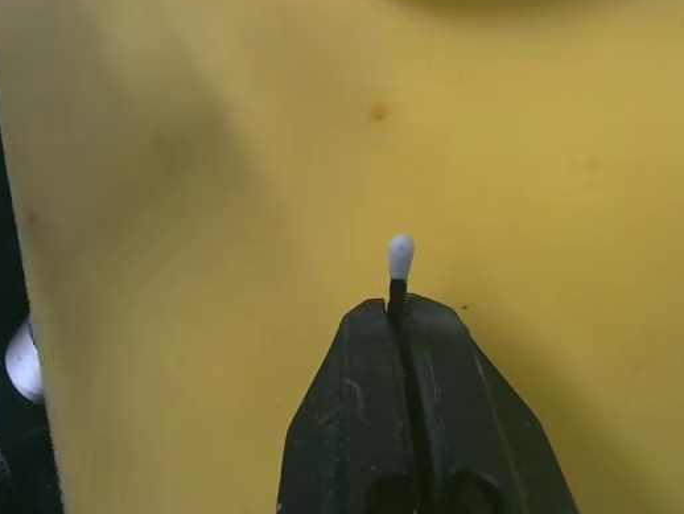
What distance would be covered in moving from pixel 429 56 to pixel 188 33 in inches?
3.41

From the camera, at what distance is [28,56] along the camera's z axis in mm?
212

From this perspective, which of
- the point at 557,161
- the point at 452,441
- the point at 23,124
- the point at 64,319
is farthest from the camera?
the point at 23,124

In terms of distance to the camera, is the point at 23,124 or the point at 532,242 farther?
the point at 23,124

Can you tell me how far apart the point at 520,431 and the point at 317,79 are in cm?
10.3

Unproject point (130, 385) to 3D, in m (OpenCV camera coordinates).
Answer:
(-0.058, 0.035, 0.141)

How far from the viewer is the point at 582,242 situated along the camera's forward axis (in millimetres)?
96

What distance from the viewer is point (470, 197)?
108mm

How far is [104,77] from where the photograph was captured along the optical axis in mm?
182

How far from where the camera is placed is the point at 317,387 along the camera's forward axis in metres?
0.072

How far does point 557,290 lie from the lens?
9.6cm

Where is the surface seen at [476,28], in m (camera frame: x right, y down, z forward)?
(0.031, -0.052, 0.117)

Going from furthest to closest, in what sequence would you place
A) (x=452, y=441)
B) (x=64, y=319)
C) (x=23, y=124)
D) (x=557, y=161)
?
(x=23, y=124), (x=64, y=319), (x=557, y=161), (x=452, y=441)

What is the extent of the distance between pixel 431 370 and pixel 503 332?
3.3 centimetres

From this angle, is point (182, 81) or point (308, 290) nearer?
point (308, 290)

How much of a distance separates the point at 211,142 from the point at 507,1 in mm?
85

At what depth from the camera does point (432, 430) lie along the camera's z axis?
0.063m

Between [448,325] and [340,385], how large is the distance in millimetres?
23

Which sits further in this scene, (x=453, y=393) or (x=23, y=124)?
(x=23, y=124)

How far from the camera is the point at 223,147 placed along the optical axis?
146 millimetres

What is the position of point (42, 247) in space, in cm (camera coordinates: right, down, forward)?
(-10.1, -0.3, 17.5)

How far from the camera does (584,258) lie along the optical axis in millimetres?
95

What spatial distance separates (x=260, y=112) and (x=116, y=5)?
9.3cm
